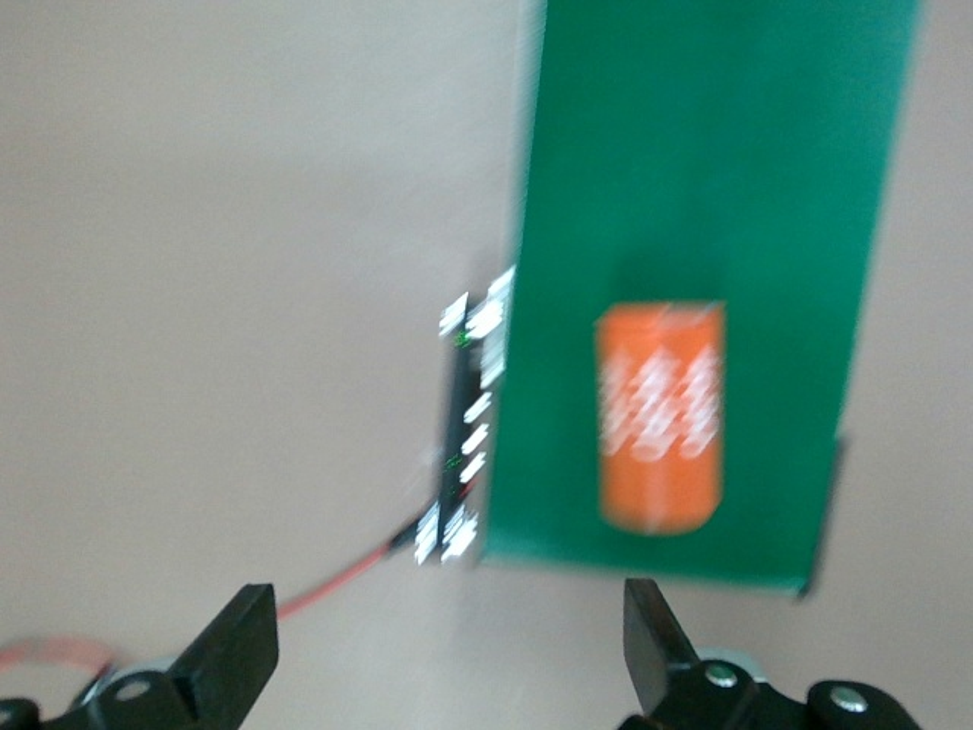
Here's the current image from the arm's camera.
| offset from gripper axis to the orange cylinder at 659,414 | right by 0.08 m; up by 0.04 m |
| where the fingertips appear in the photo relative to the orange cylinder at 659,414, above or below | below |
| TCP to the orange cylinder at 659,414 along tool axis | 0.07 m |
